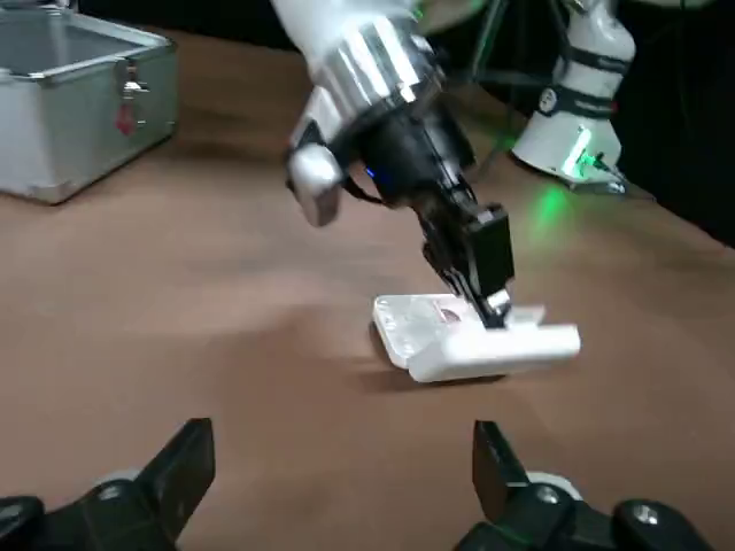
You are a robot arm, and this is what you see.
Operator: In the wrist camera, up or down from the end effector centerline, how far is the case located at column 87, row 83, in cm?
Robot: 20.3 cm up
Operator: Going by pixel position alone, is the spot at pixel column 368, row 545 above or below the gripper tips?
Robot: below
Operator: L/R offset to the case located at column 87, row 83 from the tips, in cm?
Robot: 26.1 cm to the left
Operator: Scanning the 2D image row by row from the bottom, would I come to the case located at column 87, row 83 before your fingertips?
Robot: no
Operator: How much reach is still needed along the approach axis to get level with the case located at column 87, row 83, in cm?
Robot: 28.2 cm
